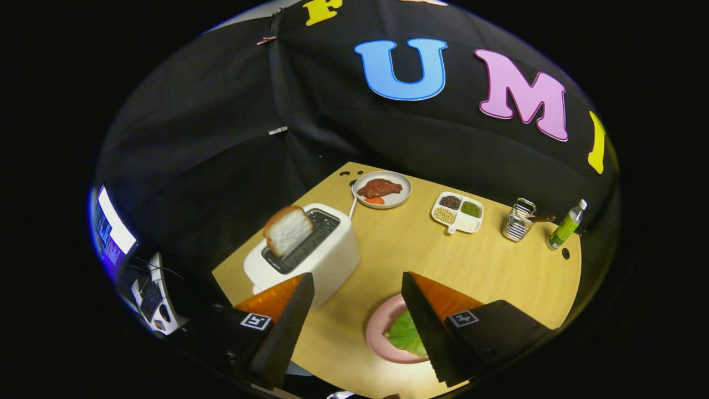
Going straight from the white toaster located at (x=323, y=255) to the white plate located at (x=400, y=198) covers 401mm.
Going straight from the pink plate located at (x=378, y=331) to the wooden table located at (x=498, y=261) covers 364mm.
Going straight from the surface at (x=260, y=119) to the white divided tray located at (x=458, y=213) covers 972mm.
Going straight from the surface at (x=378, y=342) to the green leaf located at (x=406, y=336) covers 56mm.
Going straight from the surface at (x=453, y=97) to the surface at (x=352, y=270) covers 642mm.
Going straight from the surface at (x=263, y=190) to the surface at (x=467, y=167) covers 968mm.
